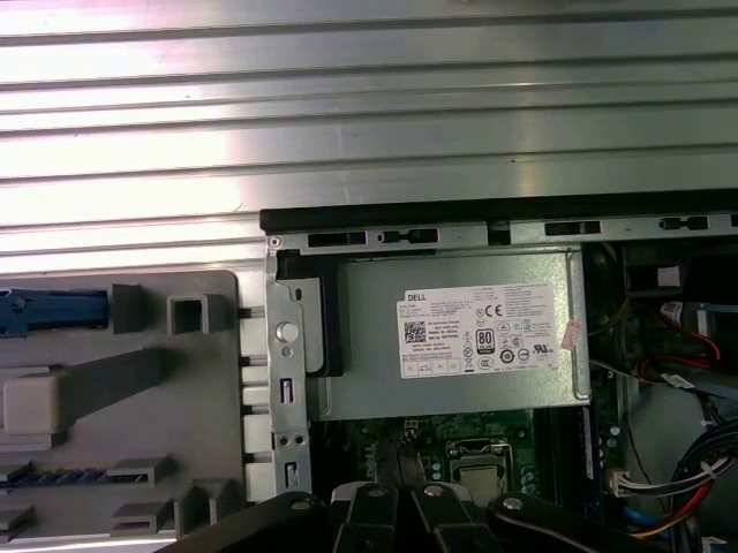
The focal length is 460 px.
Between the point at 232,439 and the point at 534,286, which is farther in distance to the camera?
the point at 232,439

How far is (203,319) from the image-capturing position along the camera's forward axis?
332mm

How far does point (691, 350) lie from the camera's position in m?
0.311

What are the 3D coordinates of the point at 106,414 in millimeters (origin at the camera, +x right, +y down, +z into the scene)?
(-213, 107, 366)

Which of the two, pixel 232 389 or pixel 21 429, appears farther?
pixel 232 389

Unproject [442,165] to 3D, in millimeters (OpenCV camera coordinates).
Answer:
(62, -98, 385)

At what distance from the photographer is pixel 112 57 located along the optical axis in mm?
380

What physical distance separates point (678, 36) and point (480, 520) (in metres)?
0.465

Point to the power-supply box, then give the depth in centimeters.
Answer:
[456,334], 22.1 centimeters

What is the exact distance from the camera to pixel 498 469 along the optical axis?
355mm

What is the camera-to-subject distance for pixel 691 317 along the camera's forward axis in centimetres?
30.4

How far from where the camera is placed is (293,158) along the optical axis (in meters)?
0.382

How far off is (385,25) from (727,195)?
292 mm

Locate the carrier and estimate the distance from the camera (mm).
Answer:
(52, 309), 273 mm

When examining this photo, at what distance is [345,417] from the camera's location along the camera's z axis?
21.9cm

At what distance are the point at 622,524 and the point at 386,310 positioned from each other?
28.0 cm

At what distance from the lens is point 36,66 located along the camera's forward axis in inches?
14.93

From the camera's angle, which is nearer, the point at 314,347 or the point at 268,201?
the point at 314,347

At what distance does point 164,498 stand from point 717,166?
54.1cm
